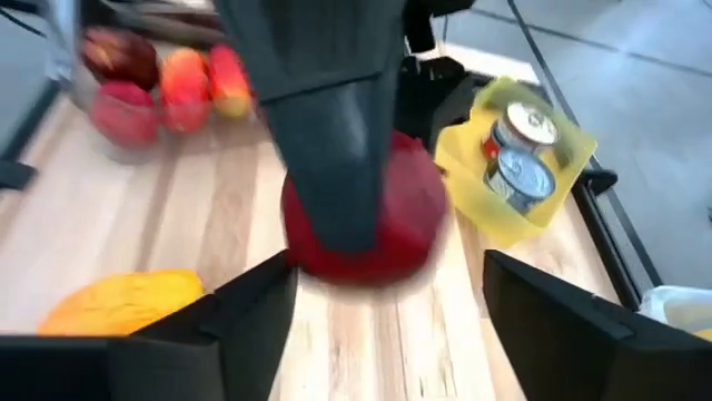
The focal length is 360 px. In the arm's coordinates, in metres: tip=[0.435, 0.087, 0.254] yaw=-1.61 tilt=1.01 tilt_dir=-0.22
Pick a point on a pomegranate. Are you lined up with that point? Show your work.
Pomegranate: pixel (414, 212)
Where the gripper would land, going straight down: (391, 263)
Gap right in the picture: about -0.004 m
Gap up in the picture: about 0.000 m
Picture right, in the arm's axes = (cos(yaw), sin(yaw)) = (cos(-1.61), sin(-1.61)) = (-0.039, -0.999)
Picture up, in the arm's axes = (-sin(yaw), cos(yaw)) = (0.999, -0.039)
Move = gap right * picture right + gap up * picture up = -0.004 * (-0.039, -0.999) + 0.000 * (0.999, -0.039) = (0.000, 0.004) m
Goal = tip + move = (0.435, 0.087) + (0.000, 0.004) = (0.435, 0.091) m
Distance to move = sqrt(0.000^2 + 0.004^2) = 0.004 m
Lined up (within 0.02 m)? 0.004 < 0.02, so yes
